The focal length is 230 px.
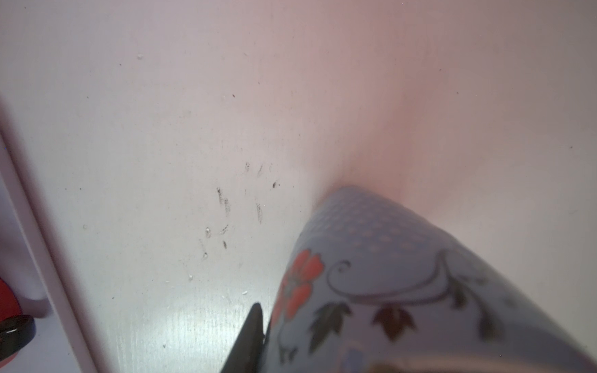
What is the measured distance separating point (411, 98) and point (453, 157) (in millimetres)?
42

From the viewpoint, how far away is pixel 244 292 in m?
0.164

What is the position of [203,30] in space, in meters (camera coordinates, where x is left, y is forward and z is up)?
(0.062, 0.144, 0.095)

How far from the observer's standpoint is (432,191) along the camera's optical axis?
148mm

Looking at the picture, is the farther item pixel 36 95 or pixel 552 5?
pixel 36 95

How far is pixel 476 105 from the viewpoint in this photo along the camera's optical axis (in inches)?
5.55

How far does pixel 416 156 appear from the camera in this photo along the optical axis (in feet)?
0.480

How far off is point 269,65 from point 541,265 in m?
0.202

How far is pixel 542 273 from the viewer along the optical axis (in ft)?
0.493

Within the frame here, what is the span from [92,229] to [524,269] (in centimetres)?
29.6

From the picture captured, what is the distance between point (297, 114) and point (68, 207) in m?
0.186

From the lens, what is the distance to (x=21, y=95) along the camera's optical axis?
15.5 centimetres

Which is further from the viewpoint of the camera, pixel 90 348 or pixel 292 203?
pixel 90 348

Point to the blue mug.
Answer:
[411, 281]

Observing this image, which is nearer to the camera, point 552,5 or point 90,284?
point 552,5

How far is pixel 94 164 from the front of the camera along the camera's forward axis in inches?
6.22

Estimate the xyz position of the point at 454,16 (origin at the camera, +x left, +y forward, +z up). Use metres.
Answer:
(-0.088, 0.136, 0.091)

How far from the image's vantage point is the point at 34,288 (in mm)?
172
